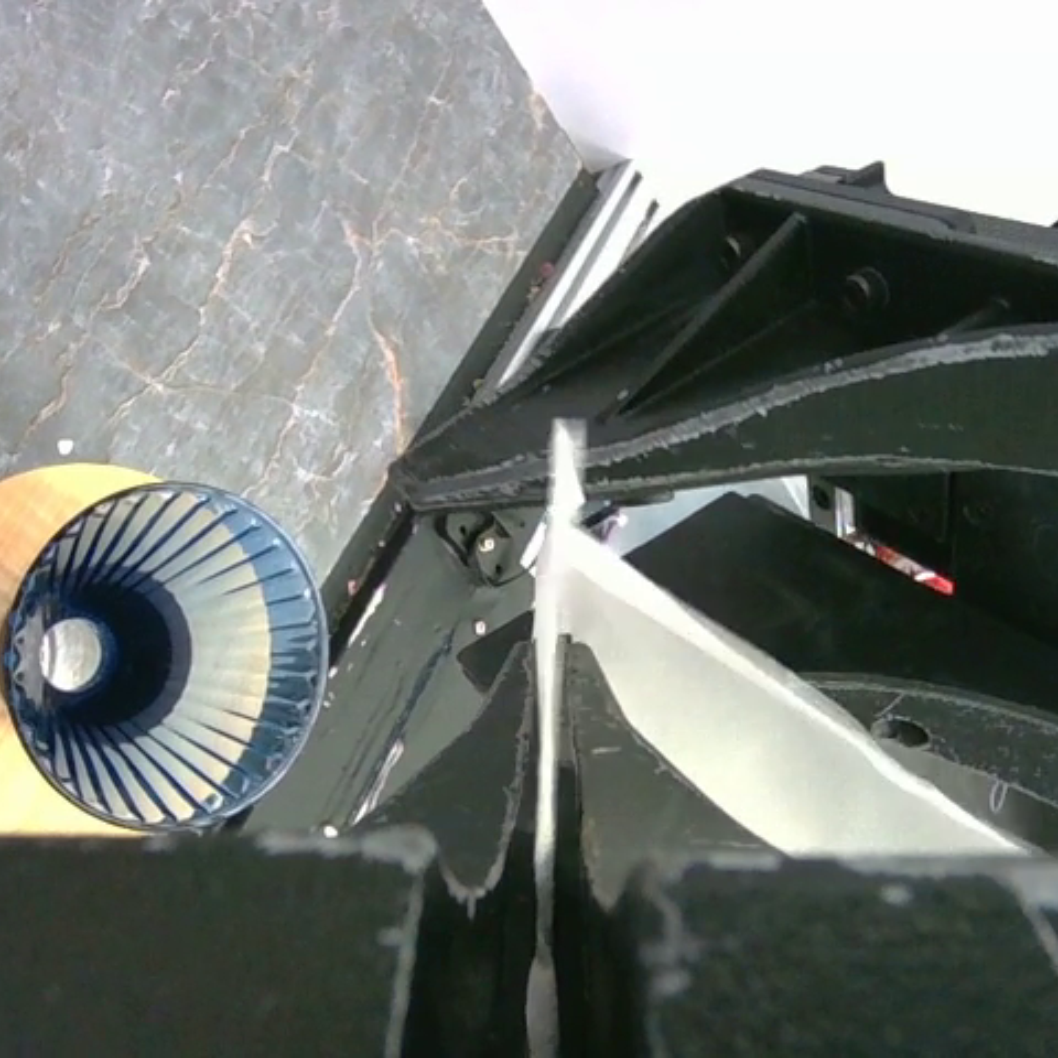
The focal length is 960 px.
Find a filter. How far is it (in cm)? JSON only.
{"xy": [159, 662], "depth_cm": 31.6}
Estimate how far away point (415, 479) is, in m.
0.153
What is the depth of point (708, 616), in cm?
17.7
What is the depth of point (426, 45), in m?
0.642
